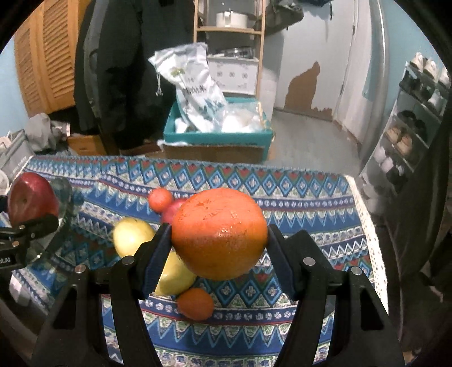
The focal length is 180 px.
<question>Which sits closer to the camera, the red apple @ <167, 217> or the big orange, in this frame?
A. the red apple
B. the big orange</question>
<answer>B.</answer>
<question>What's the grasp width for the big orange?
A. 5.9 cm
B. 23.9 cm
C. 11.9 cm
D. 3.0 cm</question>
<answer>A.</answer>
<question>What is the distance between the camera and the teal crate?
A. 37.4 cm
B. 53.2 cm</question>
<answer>B.</answer>
